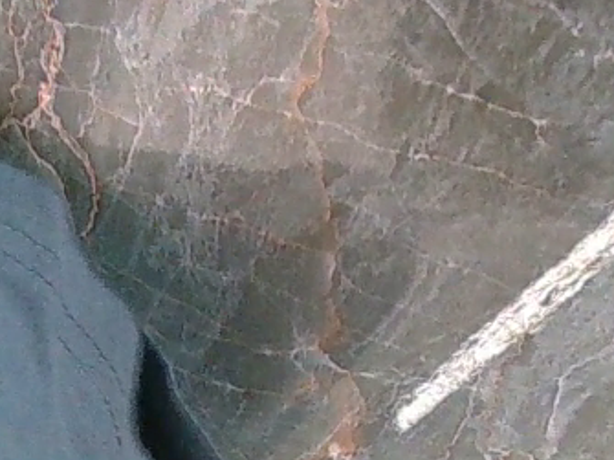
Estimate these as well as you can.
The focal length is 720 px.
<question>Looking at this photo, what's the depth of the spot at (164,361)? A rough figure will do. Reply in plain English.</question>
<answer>0.15 m or so.</answer>
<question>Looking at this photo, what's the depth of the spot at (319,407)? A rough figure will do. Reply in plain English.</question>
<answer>0.15 m or so.</answer>
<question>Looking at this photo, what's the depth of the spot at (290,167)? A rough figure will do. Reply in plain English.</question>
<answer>0.13 m or so.</answer>
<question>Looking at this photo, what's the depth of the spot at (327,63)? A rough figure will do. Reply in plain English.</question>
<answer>0.12 m or so.</answer>
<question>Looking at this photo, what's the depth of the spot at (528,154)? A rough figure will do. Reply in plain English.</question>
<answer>0.11 m or so.</answer>
